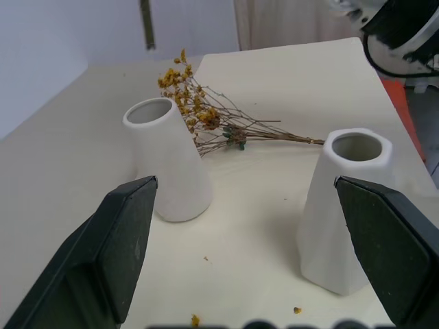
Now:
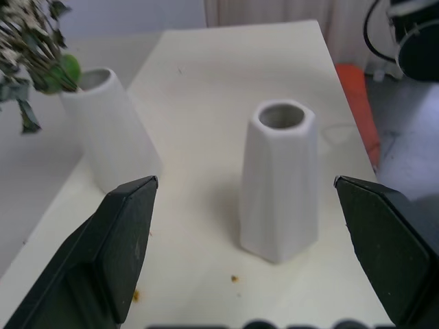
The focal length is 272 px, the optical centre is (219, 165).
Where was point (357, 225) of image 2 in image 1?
on the gripper
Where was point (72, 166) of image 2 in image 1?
hidden
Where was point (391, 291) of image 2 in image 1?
on the gripper
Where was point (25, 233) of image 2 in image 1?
hidden
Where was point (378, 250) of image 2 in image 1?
on the gripper
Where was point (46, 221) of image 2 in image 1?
hidden
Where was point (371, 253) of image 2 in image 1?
on the gripper
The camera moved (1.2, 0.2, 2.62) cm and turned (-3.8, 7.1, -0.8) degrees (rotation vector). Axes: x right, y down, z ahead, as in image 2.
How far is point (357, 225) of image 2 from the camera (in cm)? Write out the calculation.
Match in image 1: it moves with the camera, so can't triangulate
Depth by eye ≈ 9.0 cm
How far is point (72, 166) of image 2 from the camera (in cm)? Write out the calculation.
Match in image 1: hidden, so can't triangulate
Depth by eye ≈ 34.1 cm
